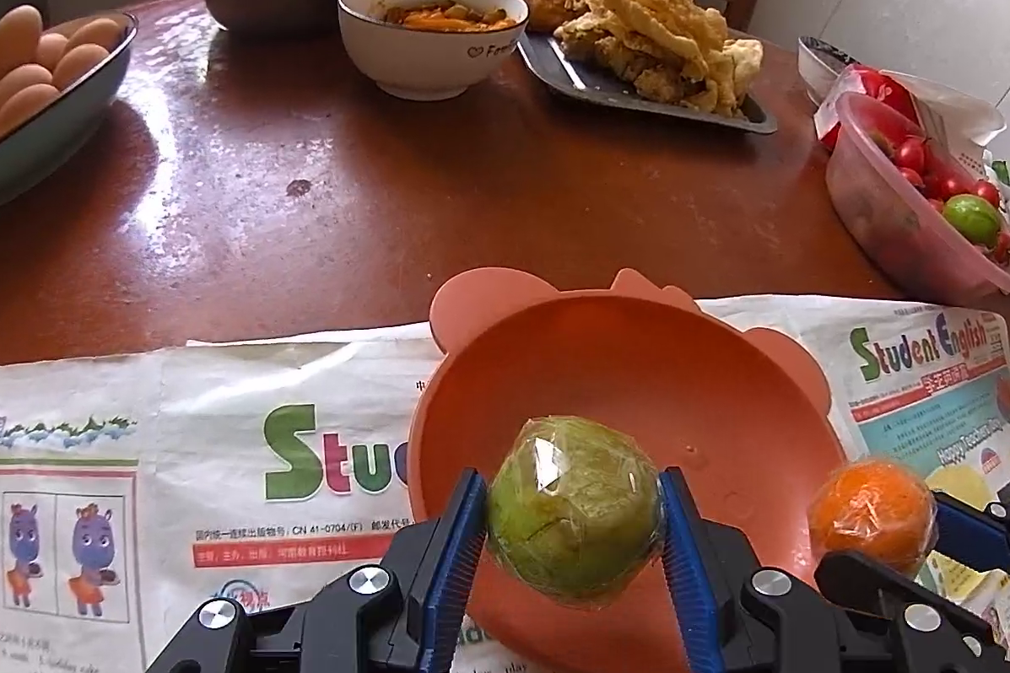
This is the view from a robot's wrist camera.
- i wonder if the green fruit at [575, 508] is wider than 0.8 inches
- Yes
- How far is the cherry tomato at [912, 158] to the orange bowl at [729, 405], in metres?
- ~0.326 metres
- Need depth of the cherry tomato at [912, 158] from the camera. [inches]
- ~13.5 inches
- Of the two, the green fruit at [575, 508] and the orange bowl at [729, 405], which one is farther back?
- The orange bowl
